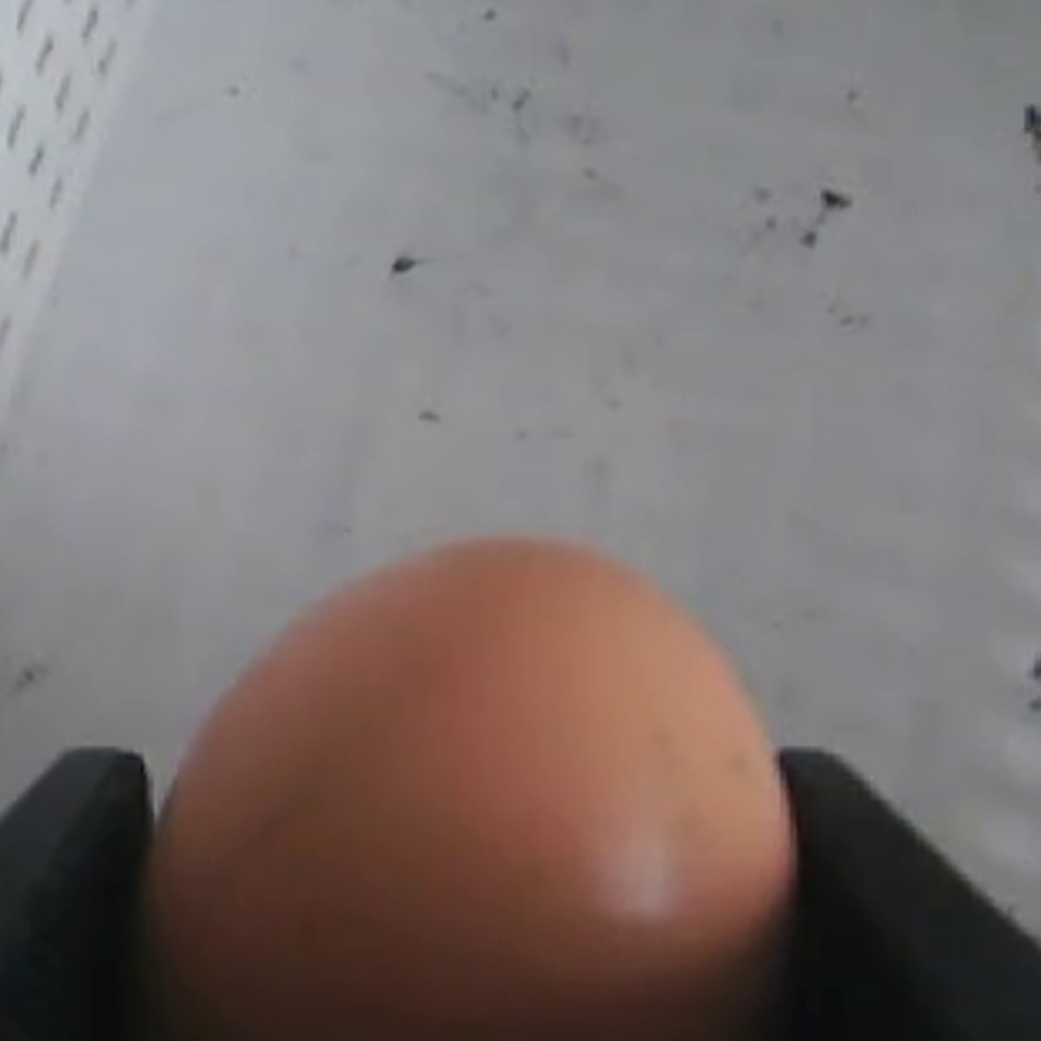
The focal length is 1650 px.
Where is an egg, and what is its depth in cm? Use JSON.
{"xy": [470, 888], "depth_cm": 8.9}
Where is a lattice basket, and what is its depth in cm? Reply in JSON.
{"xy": [48, 169], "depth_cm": 18.8}
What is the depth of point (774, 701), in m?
0.18
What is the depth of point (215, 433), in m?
0.19
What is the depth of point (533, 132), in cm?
20.2
